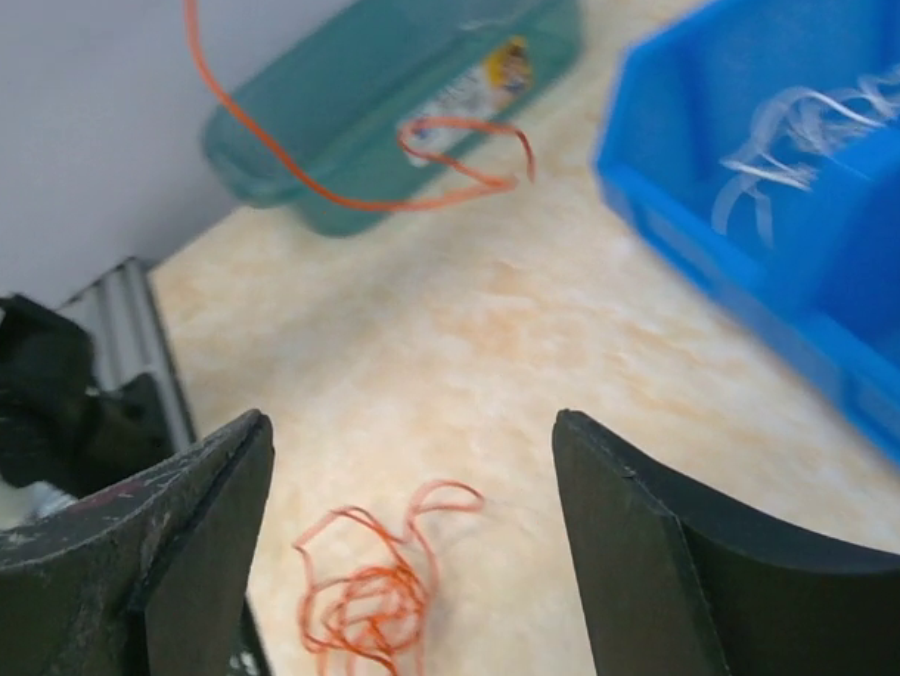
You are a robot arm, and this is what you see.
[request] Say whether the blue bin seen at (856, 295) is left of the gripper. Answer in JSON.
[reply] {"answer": false}
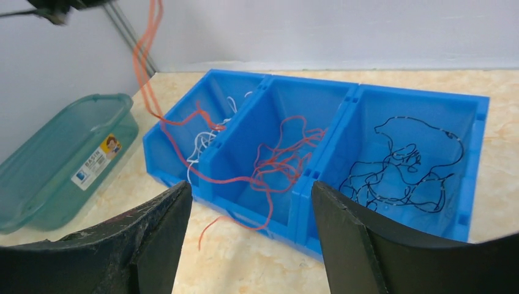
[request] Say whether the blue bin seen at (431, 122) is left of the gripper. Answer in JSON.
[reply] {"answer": false}
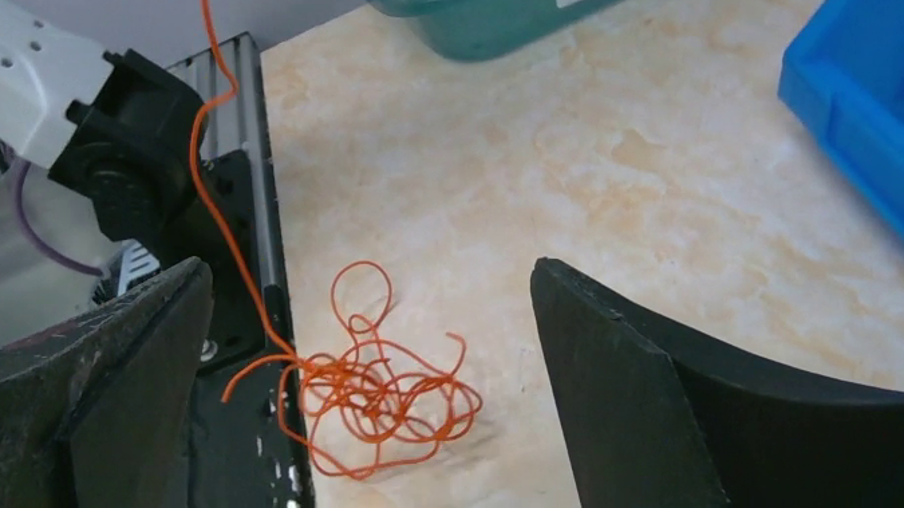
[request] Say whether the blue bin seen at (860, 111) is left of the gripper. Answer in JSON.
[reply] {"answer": false}
